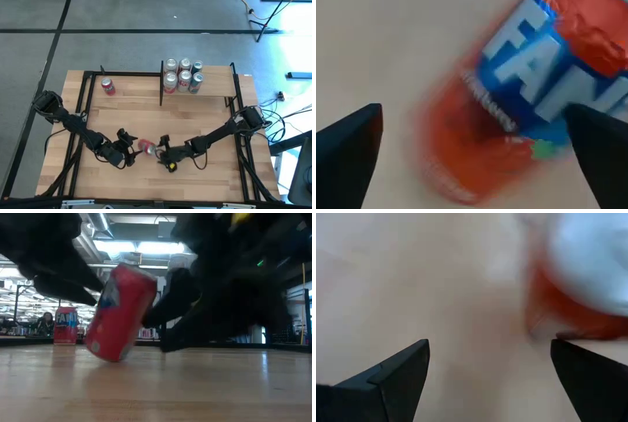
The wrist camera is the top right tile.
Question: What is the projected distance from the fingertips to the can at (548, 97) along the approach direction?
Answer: 0.4 in.

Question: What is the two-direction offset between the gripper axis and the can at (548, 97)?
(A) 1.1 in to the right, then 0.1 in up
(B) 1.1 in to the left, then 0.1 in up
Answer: A

